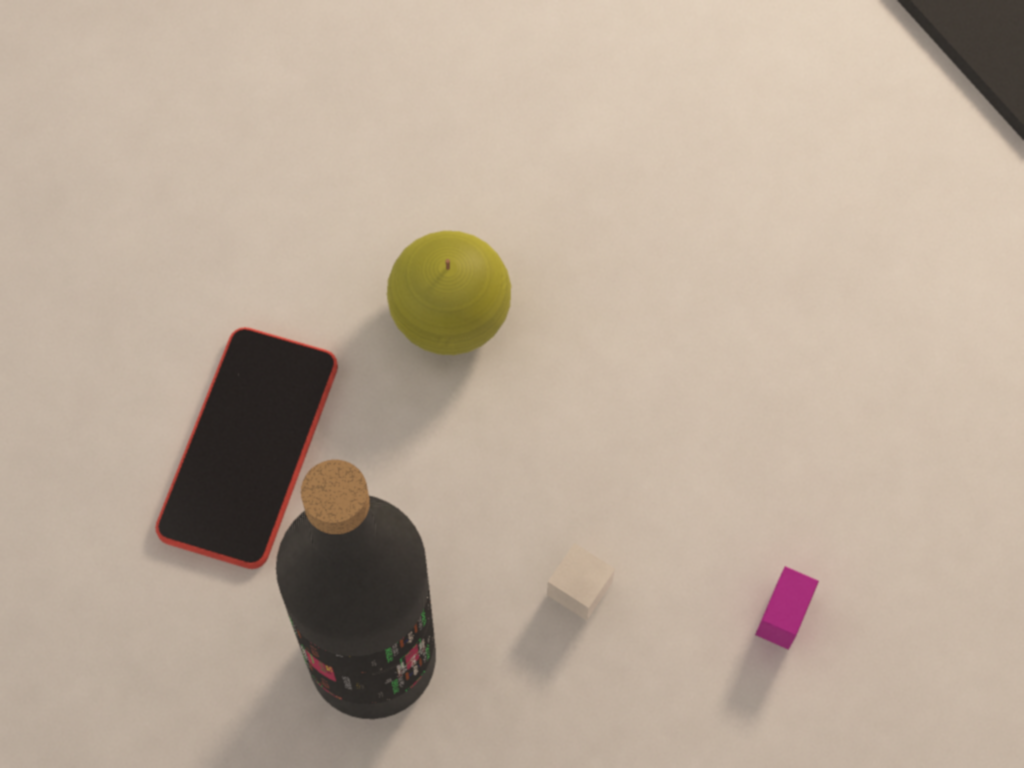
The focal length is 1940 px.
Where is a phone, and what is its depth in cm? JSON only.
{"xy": [247, 448], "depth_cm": 119.2}
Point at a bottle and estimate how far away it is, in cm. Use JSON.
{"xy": [357, 595], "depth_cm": 94.3}
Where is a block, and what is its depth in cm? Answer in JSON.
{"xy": [787, 608], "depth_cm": 113.2}
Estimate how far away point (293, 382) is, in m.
1.208
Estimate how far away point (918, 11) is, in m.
1.311
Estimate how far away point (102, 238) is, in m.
1.254
